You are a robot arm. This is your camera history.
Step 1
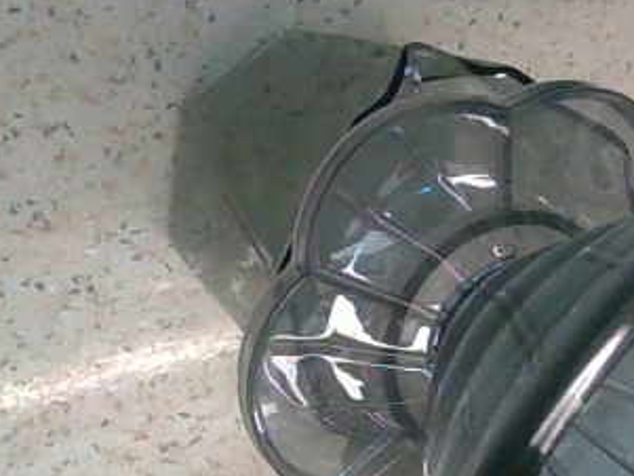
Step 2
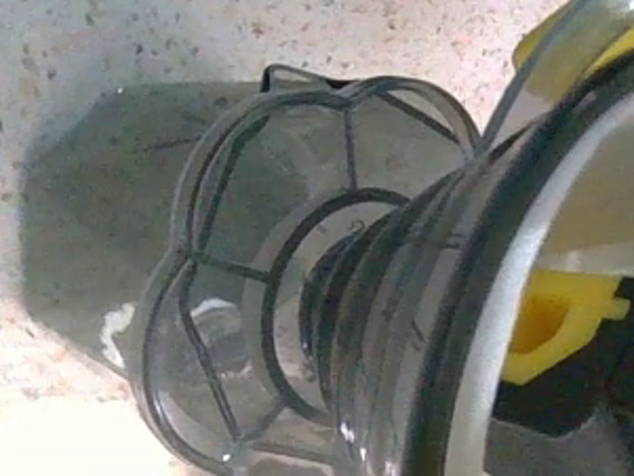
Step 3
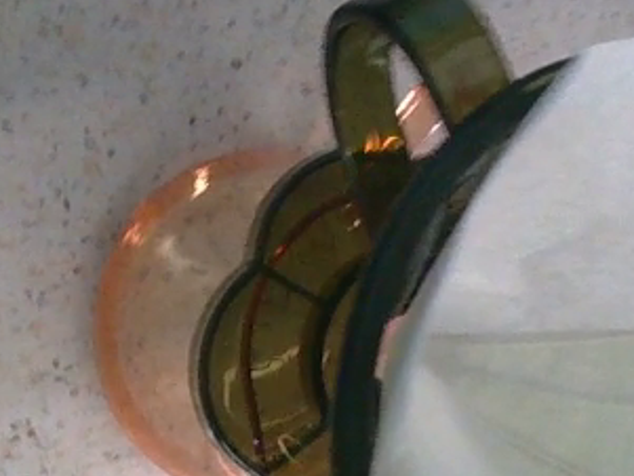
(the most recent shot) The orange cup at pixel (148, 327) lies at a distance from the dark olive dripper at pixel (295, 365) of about 9 centimetres.
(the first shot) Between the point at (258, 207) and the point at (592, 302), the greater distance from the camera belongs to the point at (258, 207).
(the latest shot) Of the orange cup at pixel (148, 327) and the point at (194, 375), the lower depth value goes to the point at (194, 375).
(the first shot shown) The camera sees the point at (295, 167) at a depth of 25 centimetres.
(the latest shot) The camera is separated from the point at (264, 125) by 26 centimetres.
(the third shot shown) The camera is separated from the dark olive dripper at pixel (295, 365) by 17 centimetres.
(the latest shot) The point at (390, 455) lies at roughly 9 centimetres from the camera.
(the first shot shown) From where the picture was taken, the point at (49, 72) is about 22 centimetres away.
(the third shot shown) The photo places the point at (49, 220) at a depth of 24 centimetres.
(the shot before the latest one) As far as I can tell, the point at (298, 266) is 16 centimetres from the camera.
